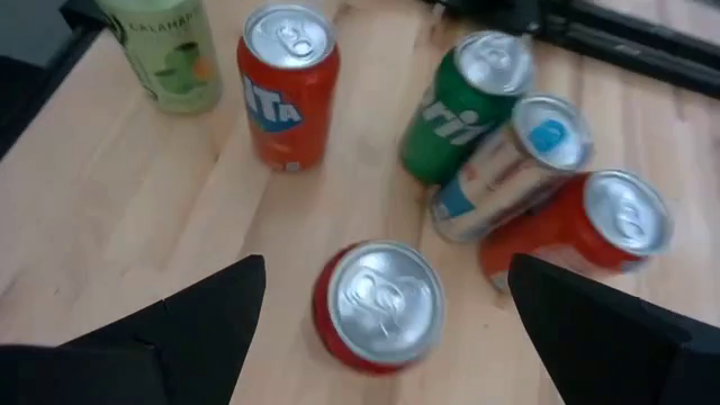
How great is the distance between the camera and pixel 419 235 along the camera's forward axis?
313 millimetres

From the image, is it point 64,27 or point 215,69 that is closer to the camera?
point 215,69

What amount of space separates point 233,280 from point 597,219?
0.202m

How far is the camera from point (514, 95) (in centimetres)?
22.9

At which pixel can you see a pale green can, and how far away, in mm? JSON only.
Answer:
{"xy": [169, 51], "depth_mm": 252}

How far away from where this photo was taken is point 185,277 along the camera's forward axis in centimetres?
26.8

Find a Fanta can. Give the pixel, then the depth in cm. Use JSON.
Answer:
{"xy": [287, 84], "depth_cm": 21.4}

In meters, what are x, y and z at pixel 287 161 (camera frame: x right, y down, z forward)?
(-0.056, -0.035, 0.291)

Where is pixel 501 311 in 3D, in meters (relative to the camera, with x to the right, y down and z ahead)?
(0.118, 0.087, 0.299)

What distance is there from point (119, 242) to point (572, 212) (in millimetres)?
309

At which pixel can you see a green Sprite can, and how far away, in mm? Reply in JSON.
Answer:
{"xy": [467, 96], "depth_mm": 232}

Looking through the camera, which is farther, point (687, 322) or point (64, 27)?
point (64, 27)

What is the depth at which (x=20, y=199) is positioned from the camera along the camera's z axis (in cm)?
26.9

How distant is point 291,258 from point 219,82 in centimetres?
16.8

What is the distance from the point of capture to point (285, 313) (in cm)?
27.0

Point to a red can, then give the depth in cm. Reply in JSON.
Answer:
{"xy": [585, 231], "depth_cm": 20.6}

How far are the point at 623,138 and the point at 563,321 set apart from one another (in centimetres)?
41.4

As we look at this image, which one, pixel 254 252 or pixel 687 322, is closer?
pixel 687 322

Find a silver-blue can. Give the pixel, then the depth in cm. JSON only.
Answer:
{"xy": [512, 169], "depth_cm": 21.7}

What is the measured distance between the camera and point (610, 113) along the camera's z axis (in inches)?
16.18

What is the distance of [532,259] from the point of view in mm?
98

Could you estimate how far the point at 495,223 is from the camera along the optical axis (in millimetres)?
273
